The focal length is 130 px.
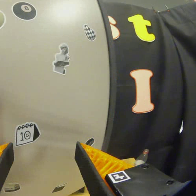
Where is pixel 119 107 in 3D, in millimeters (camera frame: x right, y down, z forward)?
(139, 67, 799)

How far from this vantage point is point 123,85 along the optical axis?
79.3 centimetres

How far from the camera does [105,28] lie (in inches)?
13.62

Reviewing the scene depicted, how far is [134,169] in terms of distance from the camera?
9.1 cm

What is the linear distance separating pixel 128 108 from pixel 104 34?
56.6 cm

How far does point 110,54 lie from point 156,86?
59.2 centimetres

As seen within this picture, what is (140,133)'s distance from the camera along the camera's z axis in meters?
0.832

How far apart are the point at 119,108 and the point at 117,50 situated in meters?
0.414

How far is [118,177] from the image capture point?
80 mm

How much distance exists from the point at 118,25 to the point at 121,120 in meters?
0.715

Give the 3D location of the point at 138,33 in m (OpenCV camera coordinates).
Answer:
(0.339, -0.504, 0.797)

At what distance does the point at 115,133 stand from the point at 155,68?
21.70 inches

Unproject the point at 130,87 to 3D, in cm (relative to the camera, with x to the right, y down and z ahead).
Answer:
(20.7, -7.3, 80.0)

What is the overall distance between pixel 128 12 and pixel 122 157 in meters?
1.194

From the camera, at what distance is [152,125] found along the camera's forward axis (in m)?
0.838

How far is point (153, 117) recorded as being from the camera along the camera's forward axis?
0.832 metres

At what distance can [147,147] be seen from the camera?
85.5 cm

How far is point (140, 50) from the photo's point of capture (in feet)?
2.625
